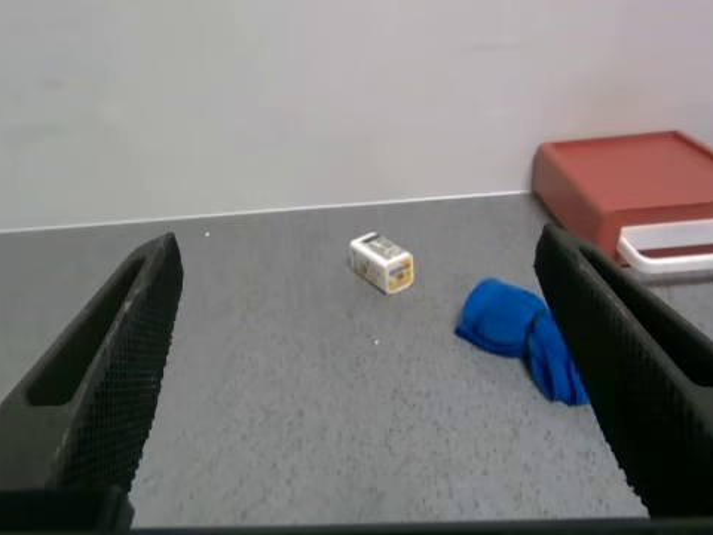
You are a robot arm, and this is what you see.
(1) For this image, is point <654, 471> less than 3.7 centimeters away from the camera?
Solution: No
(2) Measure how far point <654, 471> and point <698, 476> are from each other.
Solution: About 1.0 centimeters
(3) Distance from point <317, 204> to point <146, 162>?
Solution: About 28.2 centimeters
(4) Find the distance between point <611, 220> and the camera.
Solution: About 54.0 centimeters
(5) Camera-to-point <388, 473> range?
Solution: About 38.3 centimeters
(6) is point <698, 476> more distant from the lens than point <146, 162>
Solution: No
